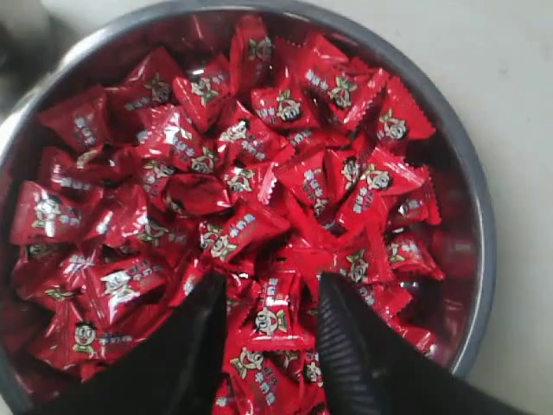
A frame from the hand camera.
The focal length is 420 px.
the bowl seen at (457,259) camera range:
19.9 cm
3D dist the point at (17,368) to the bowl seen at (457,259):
20.3 cm
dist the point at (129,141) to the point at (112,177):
2.2 cm
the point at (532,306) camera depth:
22.2 cm
